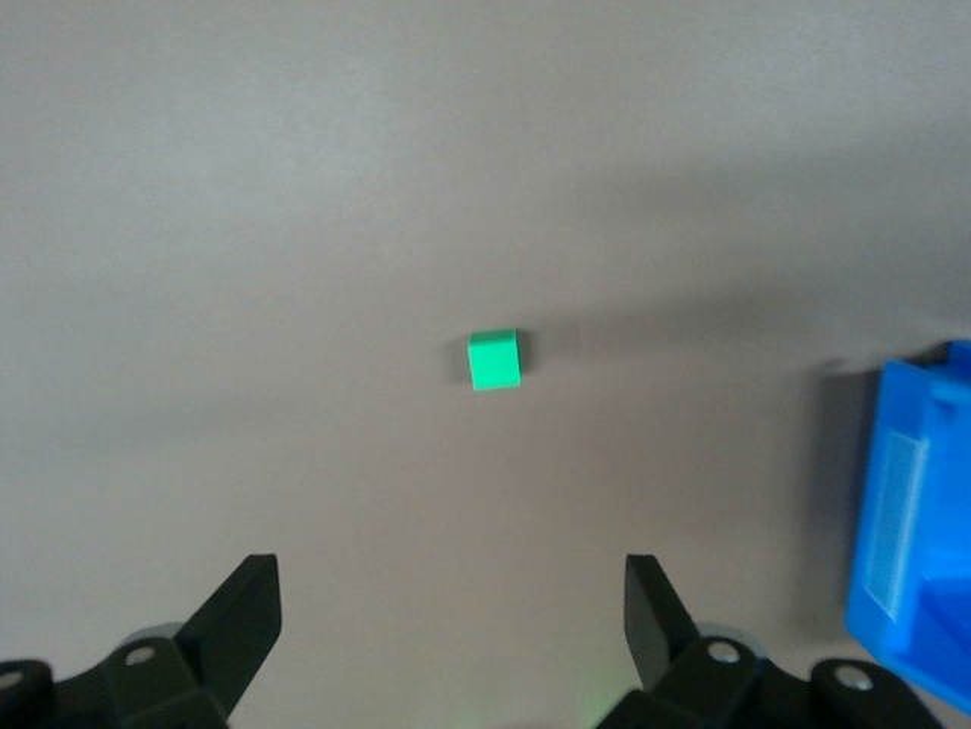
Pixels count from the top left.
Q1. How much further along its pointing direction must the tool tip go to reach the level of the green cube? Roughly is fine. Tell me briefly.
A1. 25 cm.

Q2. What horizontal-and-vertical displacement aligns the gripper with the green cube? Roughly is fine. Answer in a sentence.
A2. Shift 1 cm right and 5 cm up.

